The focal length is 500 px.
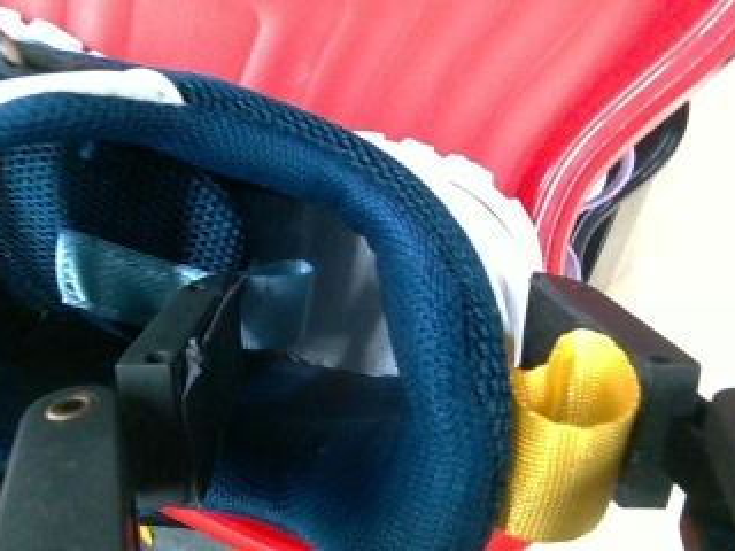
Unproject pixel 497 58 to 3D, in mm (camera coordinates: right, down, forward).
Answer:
(40, -68, 159)

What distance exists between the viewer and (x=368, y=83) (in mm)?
158

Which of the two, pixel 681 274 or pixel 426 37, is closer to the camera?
pixel 426 37

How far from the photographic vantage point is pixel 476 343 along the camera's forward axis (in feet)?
0.240

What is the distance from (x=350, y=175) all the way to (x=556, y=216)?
10.4cm

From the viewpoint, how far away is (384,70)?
0.518ft

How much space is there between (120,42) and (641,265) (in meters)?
0.414

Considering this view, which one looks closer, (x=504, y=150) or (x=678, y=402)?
(x=678, y=402)

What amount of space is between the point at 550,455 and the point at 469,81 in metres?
0.126

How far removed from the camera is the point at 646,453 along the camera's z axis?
75 mm

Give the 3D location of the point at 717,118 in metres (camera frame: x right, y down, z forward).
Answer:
(0.269, -0.122, 0.401)

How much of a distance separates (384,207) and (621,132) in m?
0.109

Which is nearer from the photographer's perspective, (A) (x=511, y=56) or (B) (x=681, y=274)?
(A) (x=511, y=56)

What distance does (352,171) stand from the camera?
0.253 feet

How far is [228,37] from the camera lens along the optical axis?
14.7 centimetres

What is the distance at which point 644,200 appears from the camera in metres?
0.423

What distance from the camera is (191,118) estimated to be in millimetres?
77
